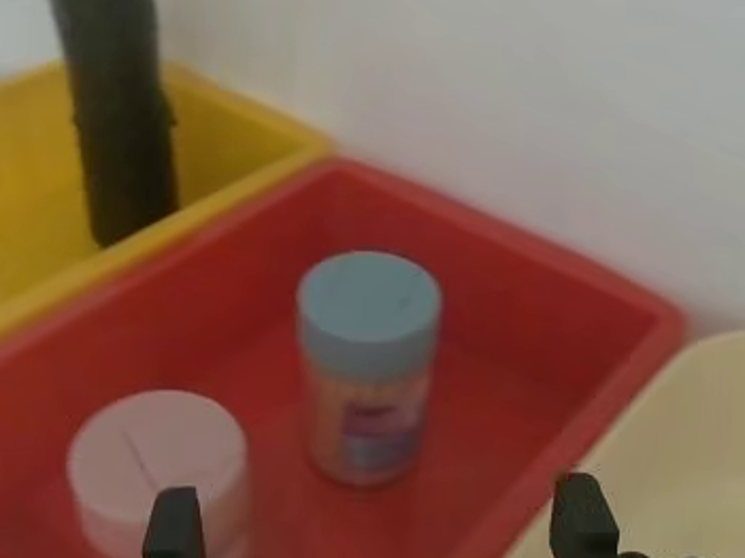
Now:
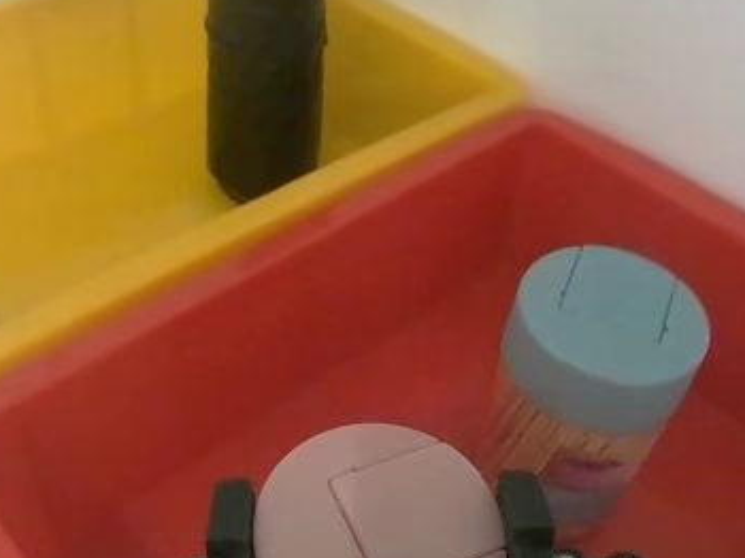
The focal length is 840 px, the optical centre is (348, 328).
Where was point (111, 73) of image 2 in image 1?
[5, 166]
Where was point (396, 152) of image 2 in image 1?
[224, 201]
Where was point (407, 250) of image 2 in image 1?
[242, 275]
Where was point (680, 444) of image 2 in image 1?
[473, 402]
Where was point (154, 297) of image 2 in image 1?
[33, 322]
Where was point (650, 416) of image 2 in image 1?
[403, 365]
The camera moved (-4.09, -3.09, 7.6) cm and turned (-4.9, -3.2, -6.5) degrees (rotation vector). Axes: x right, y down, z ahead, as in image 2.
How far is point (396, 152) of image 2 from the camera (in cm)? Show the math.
Match in image 1: (224, 201)
Lens distortion: small
With the camera's turn undone = (224, 201) rotated by (4.9, 3.2, 6.5) degrees = (289, 117)
Disparity in x = 289 - 396 = -107 px
Pixels from centre = 289 - 348 = -59 px
Depth = (focal length * move right - pixels from centre * move ahead) / disparity = (840 * (-4.09) - (-59) * 7.6) / (-107) = (-3435.6 - (-448.4)) / (-107) = -2987.2 / (-107) = 27.9 cm
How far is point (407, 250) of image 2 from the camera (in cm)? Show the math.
Match in image 1: (242, 275)
Lens distortion: small
With the camera's turn undone = (242, 275) rotated by (4.9, 3.2, 6.5) degrees = (299, 194)
Disparity in x = 299 - 407 = -108 px
Pixels from centre = 299 - 348 = -49 px
Depth = (focal length * move right - pixels from centre * move ahead) / disparity = (840 * (-4.09) - (-49) * 7.6) / (-108) = (-3435.6 - (-372.4)) / (-108) = -3063.2 / (-108) = 28.4 cm
